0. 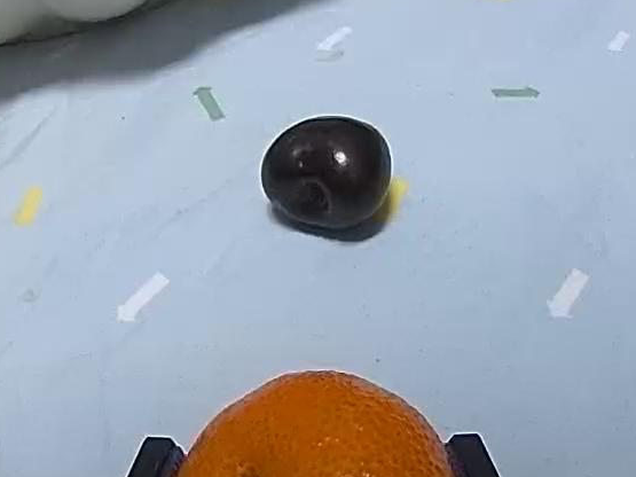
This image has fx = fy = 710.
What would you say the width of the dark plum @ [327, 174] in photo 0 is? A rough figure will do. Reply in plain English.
A gripper closing on the dark plum @ [327, 174] in photo 0 needs an opening of about 30 mm.
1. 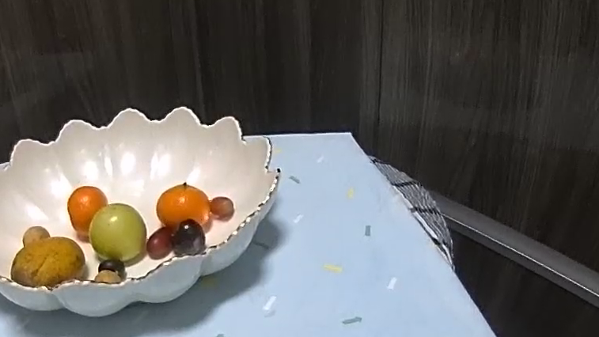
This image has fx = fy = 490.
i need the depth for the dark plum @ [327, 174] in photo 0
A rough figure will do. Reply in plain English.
Looking through the camera, the dark plum @ [327, 174] in photo 0 is about 153 mm away.
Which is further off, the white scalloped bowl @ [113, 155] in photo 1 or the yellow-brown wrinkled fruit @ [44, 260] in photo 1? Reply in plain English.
Between the white scalloped bowl @ [113, 155] in photo 1 and the yellow-brown wrinkled fruit @ [44, 260] in photo 1, the more distant from the lens is the white scalloped bowl.
